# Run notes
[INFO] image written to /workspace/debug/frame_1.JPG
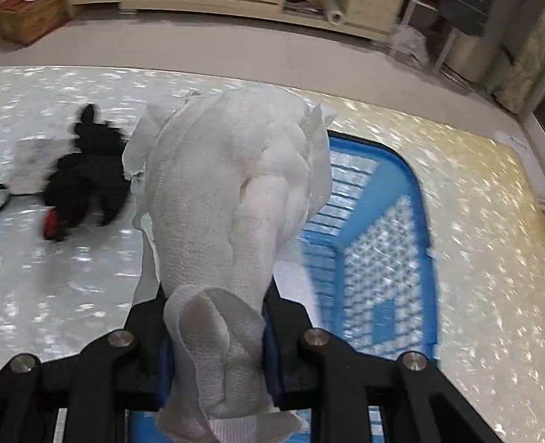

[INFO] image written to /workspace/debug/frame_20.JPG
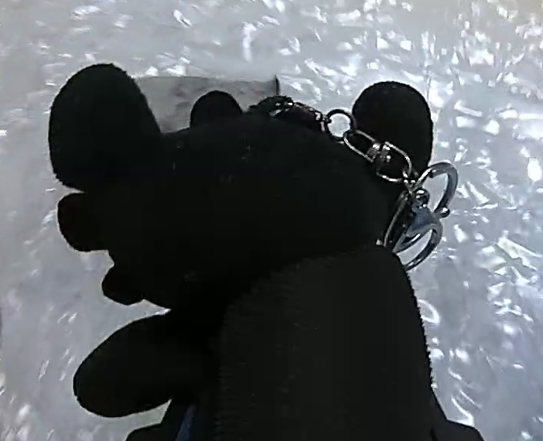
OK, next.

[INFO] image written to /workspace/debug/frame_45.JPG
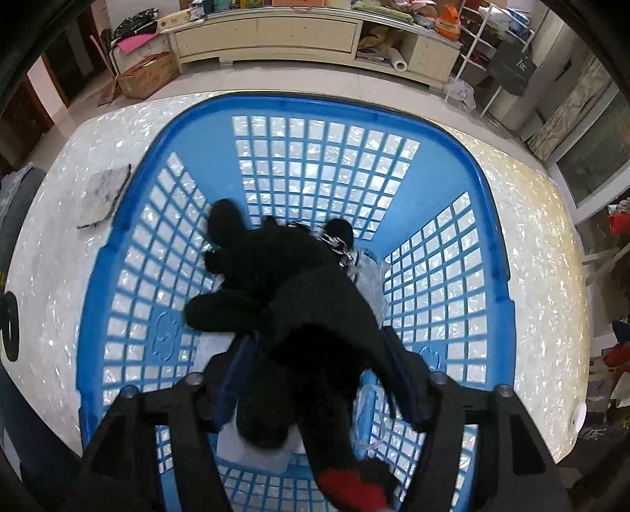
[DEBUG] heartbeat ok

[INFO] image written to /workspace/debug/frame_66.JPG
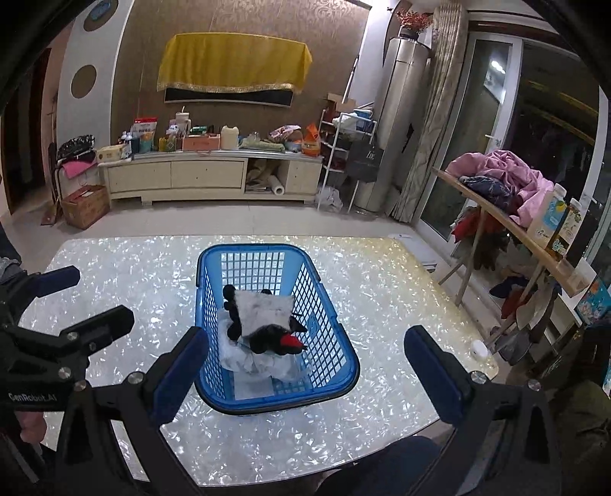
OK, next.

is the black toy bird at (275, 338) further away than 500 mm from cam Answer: No.
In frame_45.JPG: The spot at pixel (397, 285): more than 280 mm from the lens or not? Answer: No.
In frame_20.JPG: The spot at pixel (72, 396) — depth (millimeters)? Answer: 199 mm.
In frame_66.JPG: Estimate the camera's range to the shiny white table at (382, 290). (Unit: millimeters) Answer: 569 mm.
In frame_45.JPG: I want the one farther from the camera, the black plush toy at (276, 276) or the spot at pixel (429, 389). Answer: The black plush toy at (276, 276).
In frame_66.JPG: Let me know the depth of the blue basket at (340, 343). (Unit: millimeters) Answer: 273 mm.
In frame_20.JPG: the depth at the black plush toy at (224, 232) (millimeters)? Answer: 92 mm.
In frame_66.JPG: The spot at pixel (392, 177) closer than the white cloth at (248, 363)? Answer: No.
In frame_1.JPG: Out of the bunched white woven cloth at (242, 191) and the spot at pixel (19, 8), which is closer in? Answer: The bunched white woven cloth at (242, 191).
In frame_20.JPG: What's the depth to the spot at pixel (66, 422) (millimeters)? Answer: 194 mm.
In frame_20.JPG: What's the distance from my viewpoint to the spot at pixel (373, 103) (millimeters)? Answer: 125 mm.
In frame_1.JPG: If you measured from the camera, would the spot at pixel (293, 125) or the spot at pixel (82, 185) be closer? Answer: The spot at pixel (293, 125).
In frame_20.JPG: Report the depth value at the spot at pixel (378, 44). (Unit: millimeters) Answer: 276 mm.
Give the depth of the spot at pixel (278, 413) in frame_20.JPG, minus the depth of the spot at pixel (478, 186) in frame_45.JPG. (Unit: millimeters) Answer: -32 mm.
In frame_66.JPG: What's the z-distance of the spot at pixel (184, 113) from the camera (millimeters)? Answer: 1291 mm.
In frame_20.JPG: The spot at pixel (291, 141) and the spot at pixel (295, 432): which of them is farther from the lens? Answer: The spot at pixel (291, 141).
